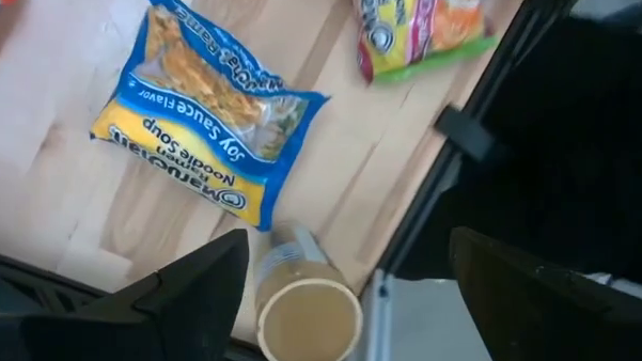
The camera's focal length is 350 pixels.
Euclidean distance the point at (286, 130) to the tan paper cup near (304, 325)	122 millimeters.
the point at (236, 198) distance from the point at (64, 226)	136 millimeters.
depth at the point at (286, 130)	232 millimeters.
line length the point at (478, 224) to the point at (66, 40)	373 millimeters.
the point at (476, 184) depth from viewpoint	330 millimeters.
